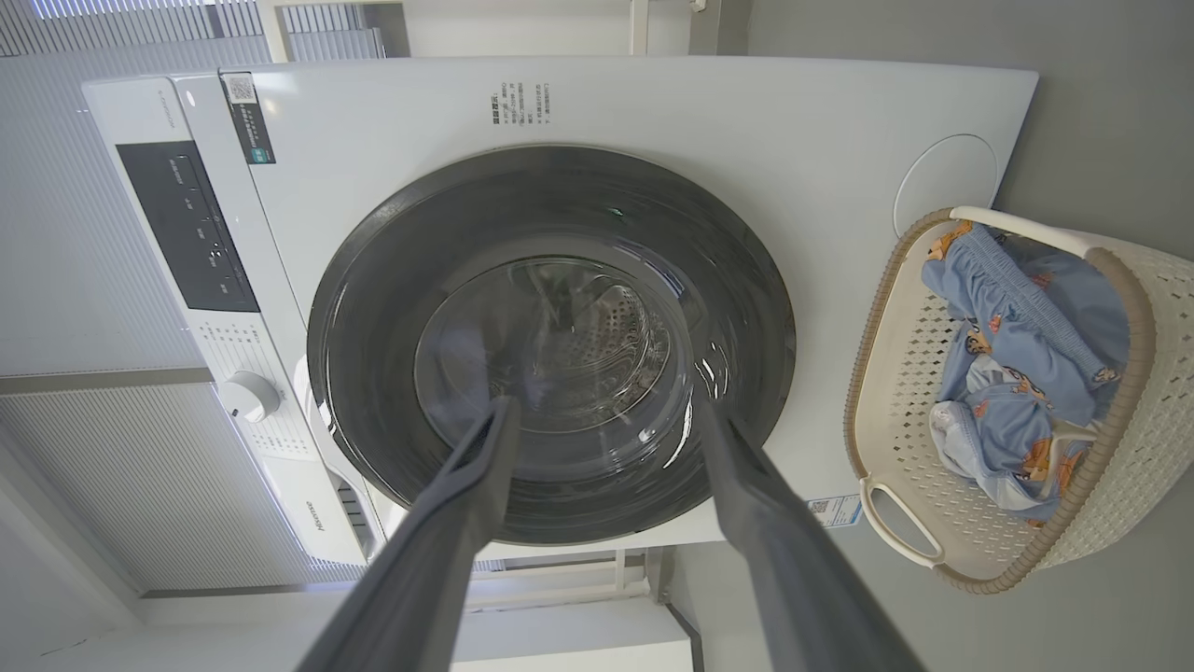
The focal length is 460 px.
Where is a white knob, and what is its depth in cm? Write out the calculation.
Location: (248, 397)
Edges: (234, 374), (265, 419)
Size in the image = √((265 - 234)² + (419 - 374)²) = 55 px
Real size ≈ 5.2 cm
Distance from the camera = focal length × real size / size in the image = 460 × 5.2 / 55 = 43.5 cm
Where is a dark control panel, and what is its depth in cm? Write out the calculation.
Location: (186, 229)
Edges: (154, 143), (219, 311)
Size in the image = √((219 - 154)² + (311 - 143)²) = 180 px
Real size ≈ 14.3 cm
Distance from the camera = focal length × real size / size in the image = 460 × 14.3 / 180 = 36.5 cm
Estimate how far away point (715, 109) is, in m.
0.359
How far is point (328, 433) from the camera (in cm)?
48.3
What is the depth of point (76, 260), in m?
1.082
